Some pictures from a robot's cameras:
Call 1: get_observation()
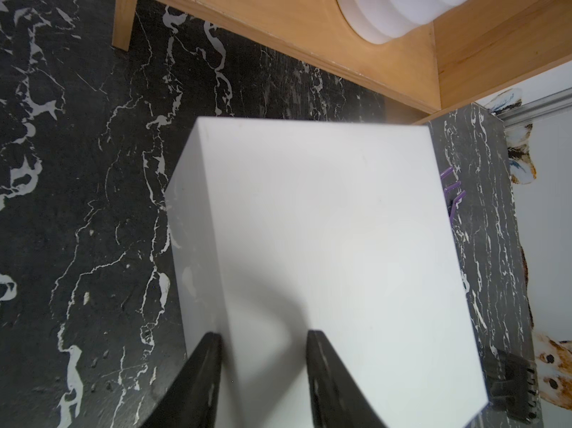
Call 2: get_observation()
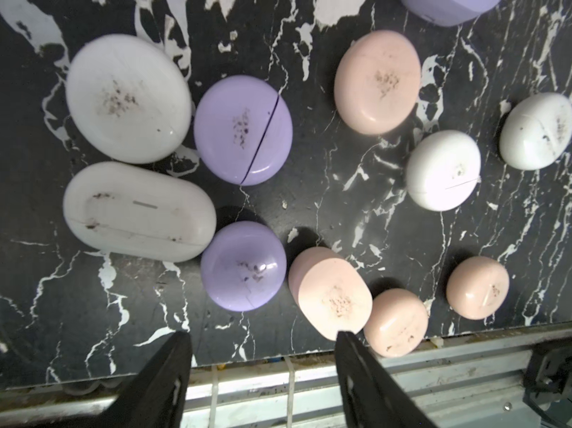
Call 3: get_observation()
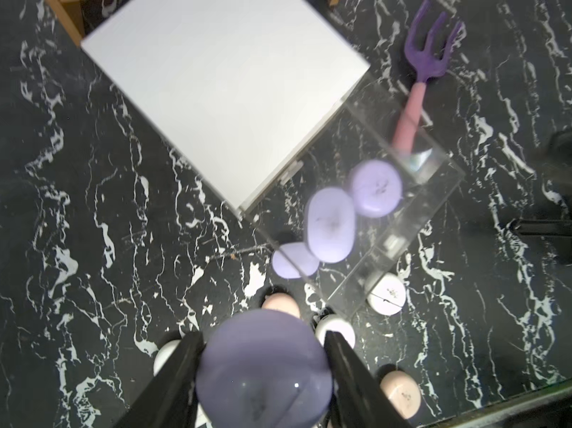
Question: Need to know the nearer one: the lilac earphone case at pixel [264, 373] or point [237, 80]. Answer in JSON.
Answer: {"estimate": "lilac earphone case at pixel [264, 373]"}

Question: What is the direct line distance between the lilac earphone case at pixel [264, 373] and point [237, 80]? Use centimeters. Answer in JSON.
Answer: {"estimate_cm": 18.2}

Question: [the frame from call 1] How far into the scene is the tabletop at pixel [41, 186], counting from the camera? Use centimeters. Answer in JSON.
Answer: {"estimate_cm": 15.4}

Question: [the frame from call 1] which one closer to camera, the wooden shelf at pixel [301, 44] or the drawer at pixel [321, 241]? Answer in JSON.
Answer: {"estimate": "drawer"}

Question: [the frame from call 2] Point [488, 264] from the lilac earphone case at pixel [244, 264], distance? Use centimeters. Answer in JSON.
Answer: {"estimate_cm": 19.5}

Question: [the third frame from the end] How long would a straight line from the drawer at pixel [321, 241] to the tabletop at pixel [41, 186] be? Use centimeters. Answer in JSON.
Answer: {"estimate_cm": 19.5}

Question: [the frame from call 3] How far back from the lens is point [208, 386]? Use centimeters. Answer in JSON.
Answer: {"estimate_cm": 7.5}

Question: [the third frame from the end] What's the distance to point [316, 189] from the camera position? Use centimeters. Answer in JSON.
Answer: {"estimate_cm": 11.3}

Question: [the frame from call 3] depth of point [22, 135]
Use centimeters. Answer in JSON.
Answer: {"estimate_cm": 27.8}

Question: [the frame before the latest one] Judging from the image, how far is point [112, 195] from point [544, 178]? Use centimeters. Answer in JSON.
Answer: {"estimate_cm": 32.2}

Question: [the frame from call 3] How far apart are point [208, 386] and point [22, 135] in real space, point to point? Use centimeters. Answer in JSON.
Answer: {"estimate_cm": 40.2}

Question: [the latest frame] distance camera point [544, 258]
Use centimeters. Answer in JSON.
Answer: {"estimate_cm": 38.5}

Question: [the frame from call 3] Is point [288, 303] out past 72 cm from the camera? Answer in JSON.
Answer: {"estimate": false}

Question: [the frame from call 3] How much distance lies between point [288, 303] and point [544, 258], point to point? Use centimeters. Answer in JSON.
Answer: {"estimate_cm": 38.5}

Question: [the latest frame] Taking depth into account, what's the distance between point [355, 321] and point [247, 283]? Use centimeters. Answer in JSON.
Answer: {"estimate_cm": 15.3}

